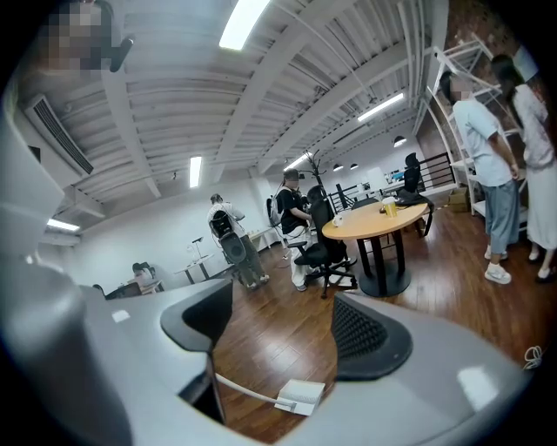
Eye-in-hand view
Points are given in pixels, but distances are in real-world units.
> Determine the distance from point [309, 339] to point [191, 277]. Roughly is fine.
2.6 m
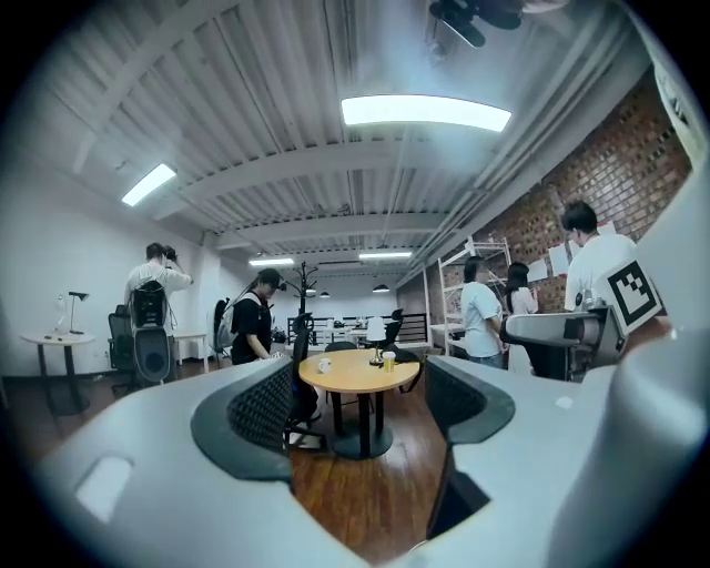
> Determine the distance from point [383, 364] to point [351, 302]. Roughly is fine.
3.8 m
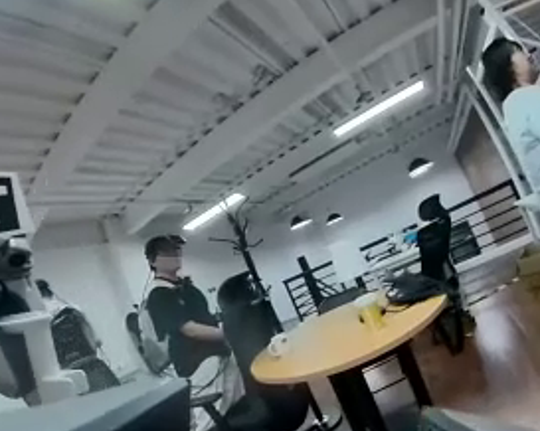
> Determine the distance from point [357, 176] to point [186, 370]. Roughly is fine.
4.1 m
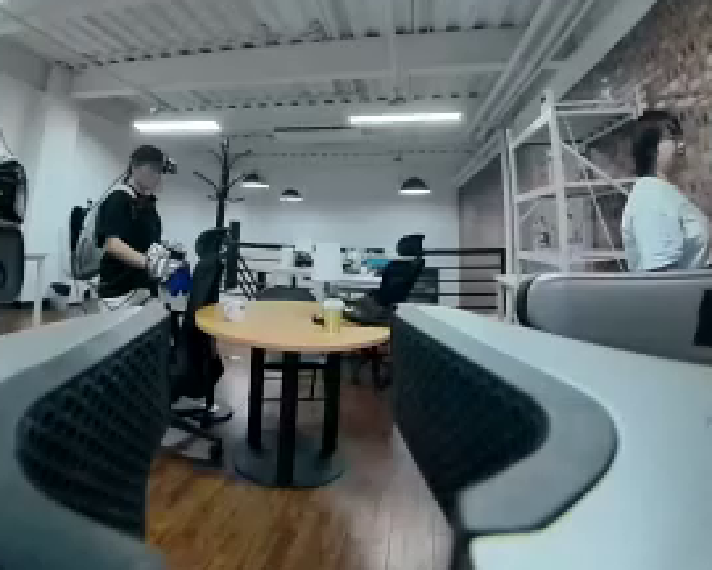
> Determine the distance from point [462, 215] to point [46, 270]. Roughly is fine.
5.3 m
